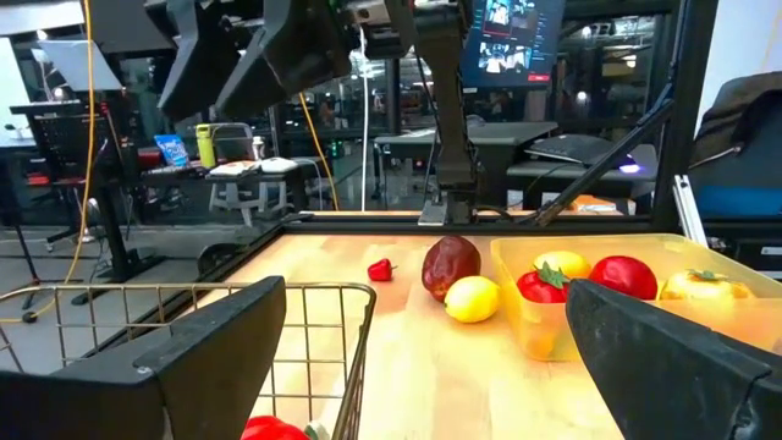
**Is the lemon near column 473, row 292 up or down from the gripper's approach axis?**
down

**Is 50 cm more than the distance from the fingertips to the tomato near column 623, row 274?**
yes

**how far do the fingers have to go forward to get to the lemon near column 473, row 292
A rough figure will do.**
30 cm

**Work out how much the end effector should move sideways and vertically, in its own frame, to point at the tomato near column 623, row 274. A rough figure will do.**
right: 23 cm / down: 14 cm

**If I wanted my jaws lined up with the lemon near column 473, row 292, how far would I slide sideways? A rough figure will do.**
right: 8 cm

